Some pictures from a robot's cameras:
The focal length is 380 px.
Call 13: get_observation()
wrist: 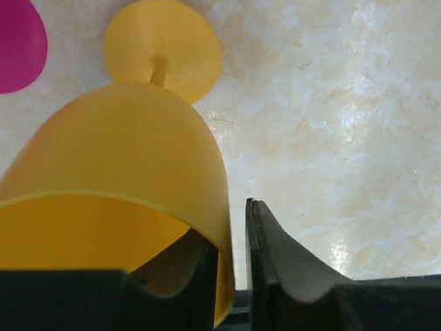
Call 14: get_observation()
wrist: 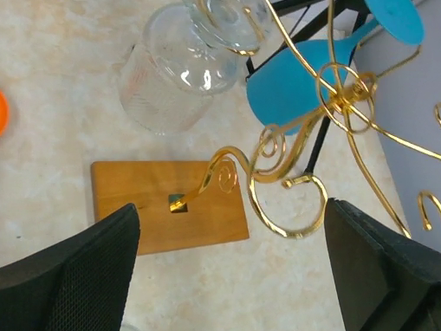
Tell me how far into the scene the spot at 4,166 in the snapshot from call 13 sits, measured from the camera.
0.280 meters

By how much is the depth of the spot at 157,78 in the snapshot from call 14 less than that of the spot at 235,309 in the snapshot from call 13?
0.127 meters

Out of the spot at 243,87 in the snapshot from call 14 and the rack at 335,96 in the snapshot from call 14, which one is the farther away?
the spot at 243,87 in the snapshot from call 14

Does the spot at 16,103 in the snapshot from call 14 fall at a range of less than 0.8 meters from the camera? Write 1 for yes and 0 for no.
1

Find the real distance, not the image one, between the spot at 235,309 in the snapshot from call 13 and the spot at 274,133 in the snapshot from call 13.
0.188 meters

